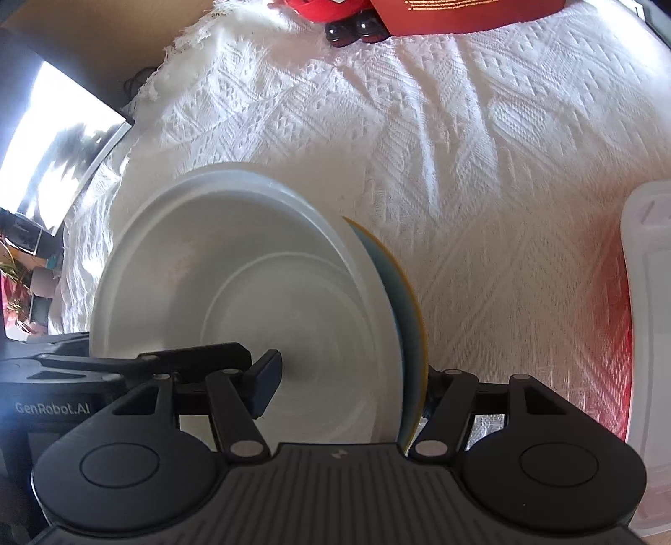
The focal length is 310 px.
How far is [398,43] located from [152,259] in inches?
11.42

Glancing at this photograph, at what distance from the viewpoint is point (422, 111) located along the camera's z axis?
8.00 inches

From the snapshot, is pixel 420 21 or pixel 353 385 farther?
pixel 420 21

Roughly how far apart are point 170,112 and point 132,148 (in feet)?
0.29

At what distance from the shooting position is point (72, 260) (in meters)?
0.56

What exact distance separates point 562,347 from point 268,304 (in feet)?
0.50

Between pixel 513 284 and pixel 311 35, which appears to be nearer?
pixel 513 284

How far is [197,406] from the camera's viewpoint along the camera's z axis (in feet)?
0.25

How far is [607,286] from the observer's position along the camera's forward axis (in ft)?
0.40

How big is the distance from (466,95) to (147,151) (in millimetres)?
444

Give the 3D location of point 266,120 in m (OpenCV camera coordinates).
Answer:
(-0.078, -0.172, 0.299)

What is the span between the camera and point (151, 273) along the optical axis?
0.413 feet

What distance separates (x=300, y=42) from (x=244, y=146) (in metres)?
0.15

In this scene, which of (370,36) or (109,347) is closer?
(109,347)

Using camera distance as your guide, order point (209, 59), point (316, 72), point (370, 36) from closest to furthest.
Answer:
point (370, 36)
point (316, 72)
point (209, 59)

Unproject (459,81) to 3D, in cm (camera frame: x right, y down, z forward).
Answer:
(9.4, -15.6, 19.6)

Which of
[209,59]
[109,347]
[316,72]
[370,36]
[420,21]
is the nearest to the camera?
[109,347]

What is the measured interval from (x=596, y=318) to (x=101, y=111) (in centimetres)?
60.7

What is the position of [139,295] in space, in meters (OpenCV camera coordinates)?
(-0.093, 0.007, 0.124)

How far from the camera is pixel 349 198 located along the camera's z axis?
0.22m

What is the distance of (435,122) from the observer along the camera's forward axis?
197 millimetres

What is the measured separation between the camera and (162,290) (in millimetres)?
132

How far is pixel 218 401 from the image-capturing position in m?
0.07
